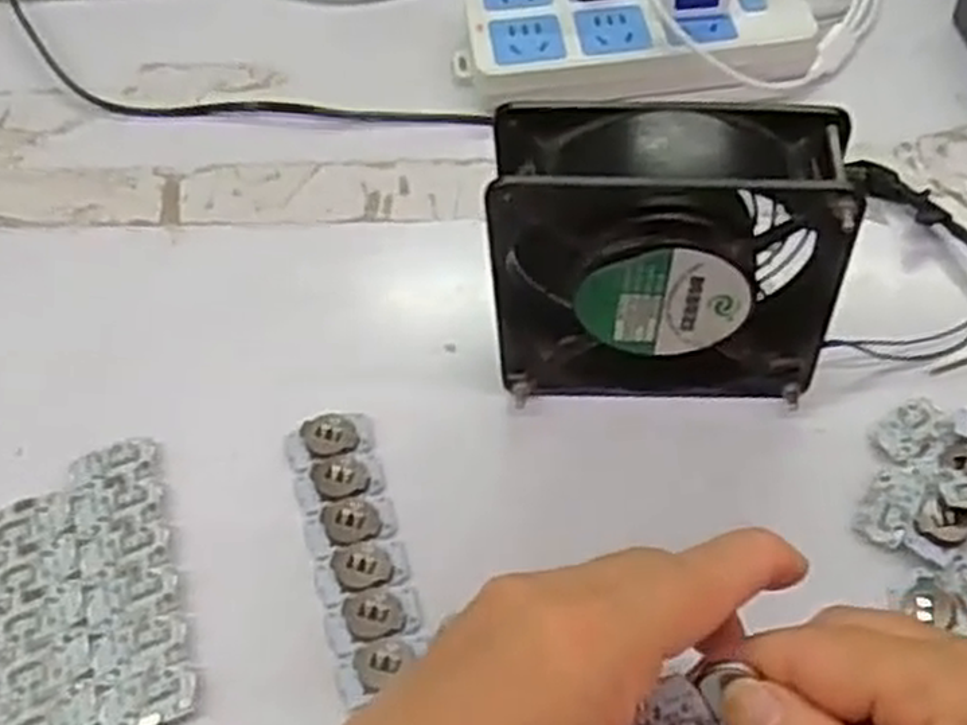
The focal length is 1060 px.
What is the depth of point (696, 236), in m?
0.361
